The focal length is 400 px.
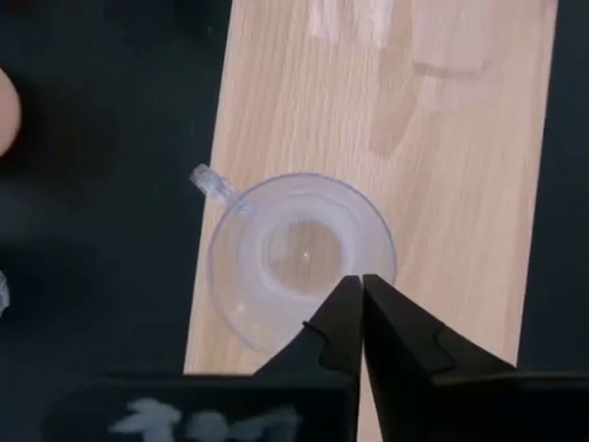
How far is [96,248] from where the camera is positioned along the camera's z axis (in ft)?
0.947

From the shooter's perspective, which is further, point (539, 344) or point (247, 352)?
point (539, 344)

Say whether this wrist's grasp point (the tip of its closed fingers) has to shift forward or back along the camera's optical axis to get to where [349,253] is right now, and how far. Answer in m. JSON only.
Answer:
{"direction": "forward", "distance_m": 0.131}

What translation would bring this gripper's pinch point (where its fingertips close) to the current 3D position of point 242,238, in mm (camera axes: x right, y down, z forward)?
(-48, -8, 134)

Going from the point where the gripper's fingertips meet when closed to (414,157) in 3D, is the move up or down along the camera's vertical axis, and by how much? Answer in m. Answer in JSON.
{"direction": "up", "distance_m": 0.058}

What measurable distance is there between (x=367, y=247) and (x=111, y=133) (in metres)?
0.196

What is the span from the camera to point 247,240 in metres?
0.242

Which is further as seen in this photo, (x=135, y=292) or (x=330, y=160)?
(x=135, y=292)

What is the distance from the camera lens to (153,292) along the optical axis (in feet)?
0.940

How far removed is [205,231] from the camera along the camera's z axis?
0.799 feet

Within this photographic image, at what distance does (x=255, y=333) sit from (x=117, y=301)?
11.2 cm

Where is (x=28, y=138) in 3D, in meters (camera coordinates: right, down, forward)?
(-0.186, -0.058, 0.291)

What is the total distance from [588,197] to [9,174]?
0.415 meters

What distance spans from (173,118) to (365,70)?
138 mm

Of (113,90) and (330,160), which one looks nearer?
(330,160)

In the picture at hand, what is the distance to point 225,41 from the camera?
288 millimetres

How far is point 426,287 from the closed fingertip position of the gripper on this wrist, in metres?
0.143

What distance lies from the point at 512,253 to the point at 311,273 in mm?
123

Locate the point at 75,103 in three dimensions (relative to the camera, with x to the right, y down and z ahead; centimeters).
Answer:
(-15.4, -8.3, 29.1)

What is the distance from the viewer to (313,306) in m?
0.238

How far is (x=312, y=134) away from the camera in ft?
0.791

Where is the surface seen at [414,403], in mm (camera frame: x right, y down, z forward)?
(19, 29, 61)

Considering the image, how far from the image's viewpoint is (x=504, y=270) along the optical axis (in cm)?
23.3

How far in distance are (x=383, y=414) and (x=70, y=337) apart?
0.893 feet

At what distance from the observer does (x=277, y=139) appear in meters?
0.242
